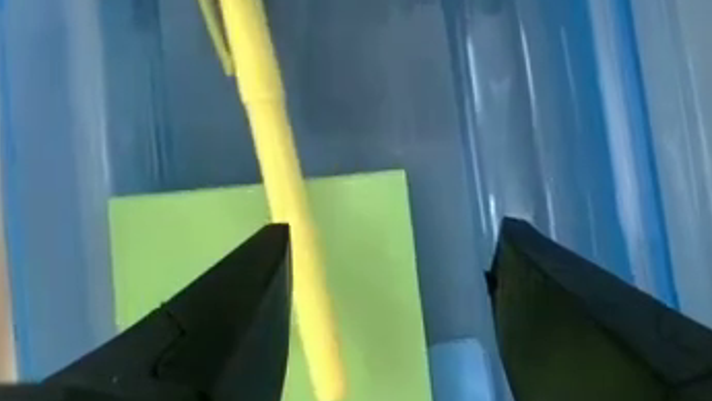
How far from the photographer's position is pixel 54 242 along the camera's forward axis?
0.17 m

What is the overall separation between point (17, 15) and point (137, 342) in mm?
127

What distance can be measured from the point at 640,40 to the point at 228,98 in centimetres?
11.4

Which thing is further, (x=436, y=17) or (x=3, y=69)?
(x=436, y=17)

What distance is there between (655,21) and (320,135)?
95 millimetres

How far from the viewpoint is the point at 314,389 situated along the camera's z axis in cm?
16.7

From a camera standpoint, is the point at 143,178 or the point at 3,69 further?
the point at 143,178

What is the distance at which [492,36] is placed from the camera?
183mm

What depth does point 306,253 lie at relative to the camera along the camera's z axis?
16.3 centimetres

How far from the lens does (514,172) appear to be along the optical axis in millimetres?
183

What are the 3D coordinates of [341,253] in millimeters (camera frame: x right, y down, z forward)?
(-4, 13, 171)

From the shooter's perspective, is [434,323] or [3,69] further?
[434,323]

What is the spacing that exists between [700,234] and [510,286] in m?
0.10

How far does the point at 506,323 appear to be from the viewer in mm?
100

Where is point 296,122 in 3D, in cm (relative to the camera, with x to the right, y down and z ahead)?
(-1.7, -2.2, 18.6)

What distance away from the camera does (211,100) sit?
0.615 feet

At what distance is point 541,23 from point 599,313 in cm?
12.3

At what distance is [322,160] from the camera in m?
0.19

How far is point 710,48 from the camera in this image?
0.587 feet

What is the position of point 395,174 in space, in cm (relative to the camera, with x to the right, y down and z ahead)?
(1.0, -0.7, 17.5)
